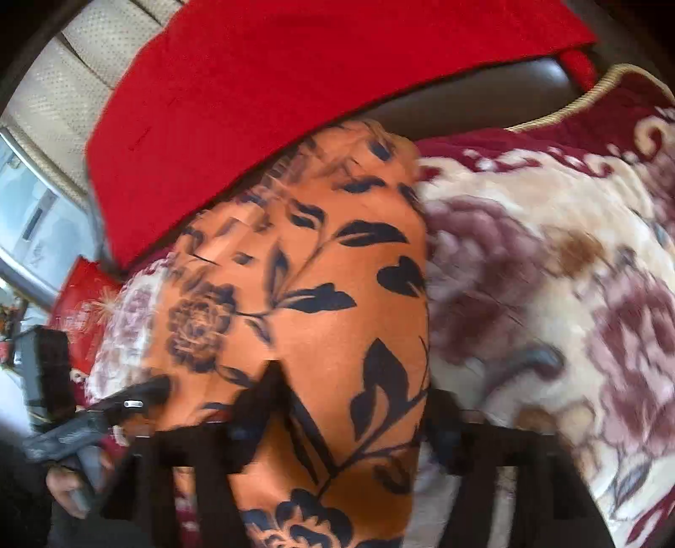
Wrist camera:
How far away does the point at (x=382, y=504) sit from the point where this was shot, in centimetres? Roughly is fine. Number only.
7

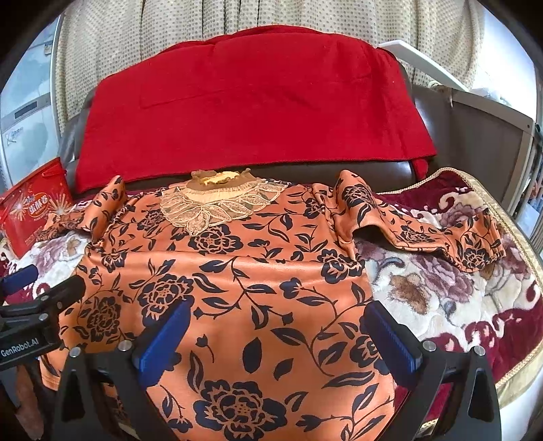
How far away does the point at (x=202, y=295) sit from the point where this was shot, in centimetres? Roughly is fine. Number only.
23

